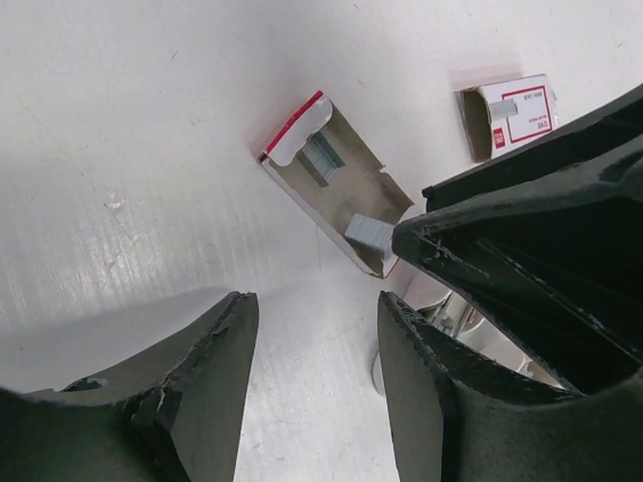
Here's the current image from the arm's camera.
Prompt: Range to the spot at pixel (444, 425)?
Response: 69 mm

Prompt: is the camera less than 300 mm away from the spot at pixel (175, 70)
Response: yes

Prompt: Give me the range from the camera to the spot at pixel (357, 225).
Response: 189 mm

